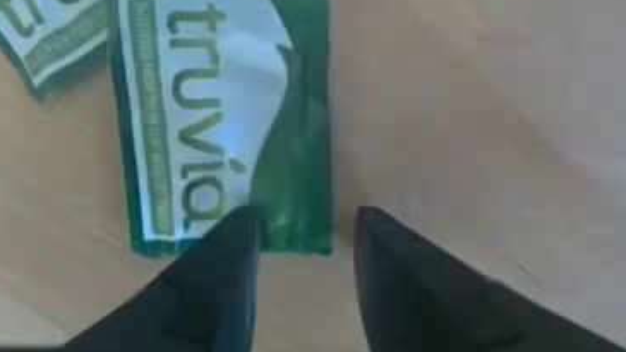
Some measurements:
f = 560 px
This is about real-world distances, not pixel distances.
point-to-point distance point (144, 76)–point (386, 251): 5.1 cm.
point (72, 57) to point (609, 212) dist: 10.6 cm.
viewer distance to point (532, 244): 11.5 cm.
point (386, 251) distance from viewpoint: 8.7 cm.
